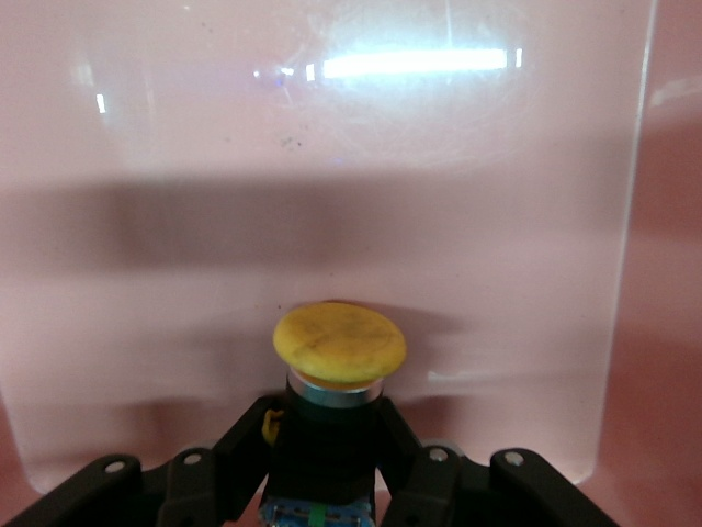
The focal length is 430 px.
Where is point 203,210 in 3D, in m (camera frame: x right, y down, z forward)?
(-0.048, -0.018, 0.136)

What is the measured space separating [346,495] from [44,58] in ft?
0.507

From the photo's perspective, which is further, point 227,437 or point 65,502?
point 227,437

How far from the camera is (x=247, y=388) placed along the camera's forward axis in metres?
0.153

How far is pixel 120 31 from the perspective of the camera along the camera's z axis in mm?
122

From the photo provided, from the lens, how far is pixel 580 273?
0.140m

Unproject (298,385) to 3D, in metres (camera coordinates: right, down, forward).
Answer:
(-0.016, 0.036, 0.125)

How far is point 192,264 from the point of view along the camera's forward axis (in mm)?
141

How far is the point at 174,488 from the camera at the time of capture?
0.098 m

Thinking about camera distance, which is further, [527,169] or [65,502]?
[527,169]

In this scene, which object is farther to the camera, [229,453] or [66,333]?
[66,333]

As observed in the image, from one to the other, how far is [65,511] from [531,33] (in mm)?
168

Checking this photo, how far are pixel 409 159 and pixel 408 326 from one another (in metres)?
0.056

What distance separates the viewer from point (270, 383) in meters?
0.153

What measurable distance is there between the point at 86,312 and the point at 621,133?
0.602 ft

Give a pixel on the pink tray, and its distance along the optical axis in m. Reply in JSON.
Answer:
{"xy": [131, 132], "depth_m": 0.129}

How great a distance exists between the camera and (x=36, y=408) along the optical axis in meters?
0.156

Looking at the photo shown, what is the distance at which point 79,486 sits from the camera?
0.097 m
